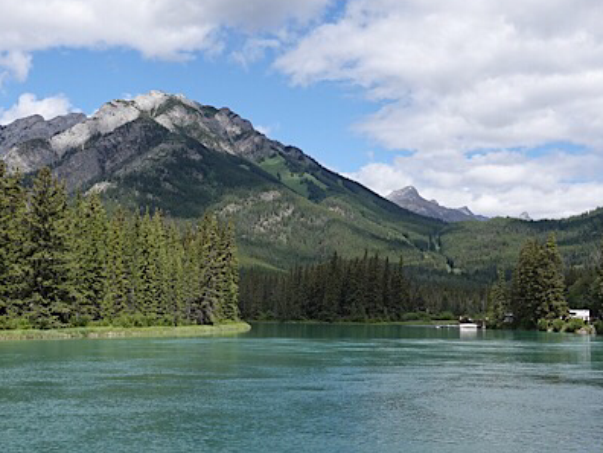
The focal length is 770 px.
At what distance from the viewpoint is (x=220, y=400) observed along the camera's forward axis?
3882cm

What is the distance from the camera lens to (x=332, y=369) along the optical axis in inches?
2302

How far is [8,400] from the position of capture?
36.7 m

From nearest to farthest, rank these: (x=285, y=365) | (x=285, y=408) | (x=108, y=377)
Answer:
(x=285, y=408) → (x=108, y=377) → (x=285, y=365)

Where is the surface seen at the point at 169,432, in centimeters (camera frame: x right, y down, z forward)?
(-507, 788, 2922)

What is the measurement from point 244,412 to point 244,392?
7652 millimetres

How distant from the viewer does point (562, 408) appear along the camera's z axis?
124 ft

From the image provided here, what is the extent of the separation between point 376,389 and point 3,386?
835 inches

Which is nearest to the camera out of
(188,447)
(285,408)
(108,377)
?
(188,447)

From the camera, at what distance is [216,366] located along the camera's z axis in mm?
58992

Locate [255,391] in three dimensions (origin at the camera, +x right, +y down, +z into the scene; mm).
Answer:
(-2646, 9221, 43074)

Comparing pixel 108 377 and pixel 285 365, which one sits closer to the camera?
pixel 108 377

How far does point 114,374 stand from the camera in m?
50.3

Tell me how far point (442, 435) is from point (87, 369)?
31240 mm

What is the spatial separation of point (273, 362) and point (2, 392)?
2911 cm

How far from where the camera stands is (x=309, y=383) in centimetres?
4815

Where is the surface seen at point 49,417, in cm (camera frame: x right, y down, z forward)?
(-1069, 807, 3202)

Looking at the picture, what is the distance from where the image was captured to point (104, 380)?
46.6 meters

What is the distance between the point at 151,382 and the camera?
4650 centimetres

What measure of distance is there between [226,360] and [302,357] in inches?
359

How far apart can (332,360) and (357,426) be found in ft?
121
